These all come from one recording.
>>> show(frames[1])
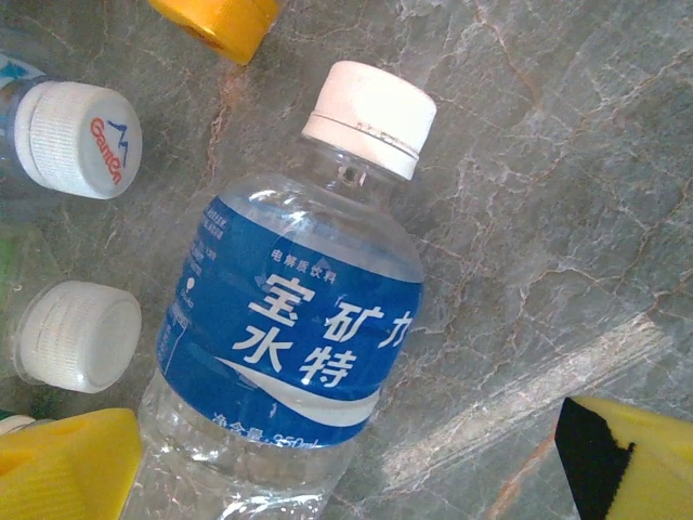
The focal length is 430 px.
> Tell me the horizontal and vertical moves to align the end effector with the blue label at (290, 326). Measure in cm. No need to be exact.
left 1, up 2
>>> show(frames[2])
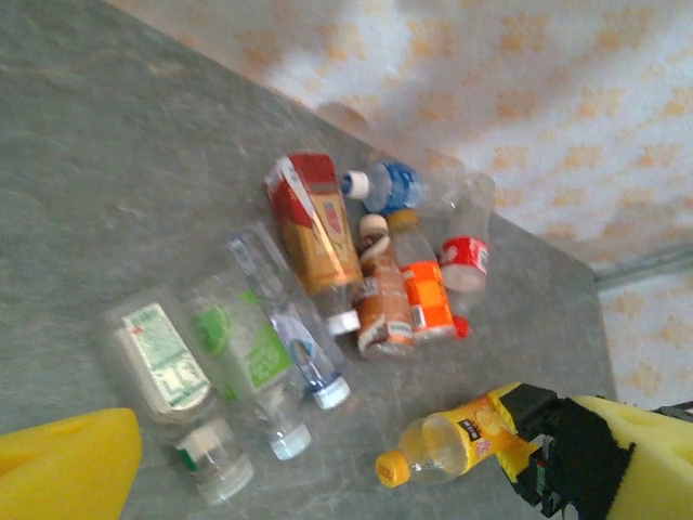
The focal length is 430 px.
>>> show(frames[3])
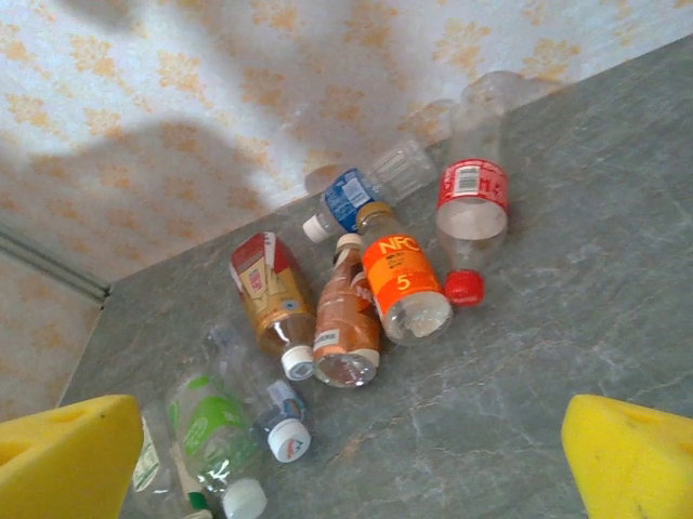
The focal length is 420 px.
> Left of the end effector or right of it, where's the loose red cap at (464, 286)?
right
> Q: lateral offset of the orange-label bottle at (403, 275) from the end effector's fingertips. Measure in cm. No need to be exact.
right 4
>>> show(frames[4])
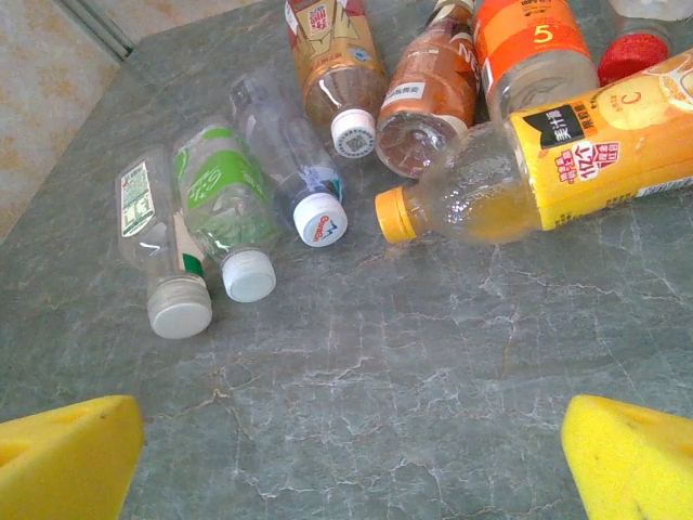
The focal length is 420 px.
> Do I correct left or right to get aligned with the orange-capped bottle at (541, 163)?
right
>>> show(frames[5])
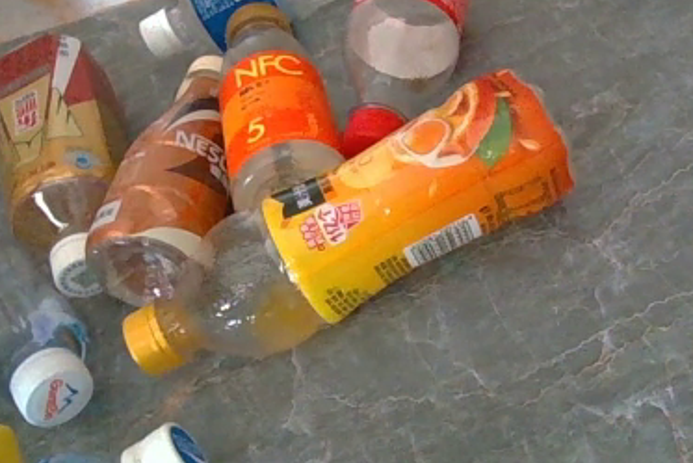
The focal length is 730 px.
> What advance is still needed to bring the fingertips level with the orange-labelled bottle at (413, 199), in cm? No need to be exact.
19
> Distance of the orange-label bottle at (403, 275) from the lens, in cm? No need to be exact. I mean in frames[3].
35
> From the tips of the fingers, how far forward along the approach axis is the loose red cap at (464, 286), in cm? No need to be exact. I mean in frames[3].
22
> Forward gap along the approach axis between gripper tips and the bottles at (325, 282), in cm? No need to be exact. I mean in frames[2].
28
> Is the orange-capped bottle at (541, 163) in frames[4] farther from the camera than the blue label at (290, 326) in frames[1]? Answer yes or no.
Yes.
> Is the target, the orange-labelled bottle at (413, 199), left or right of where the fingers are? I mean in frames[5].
right
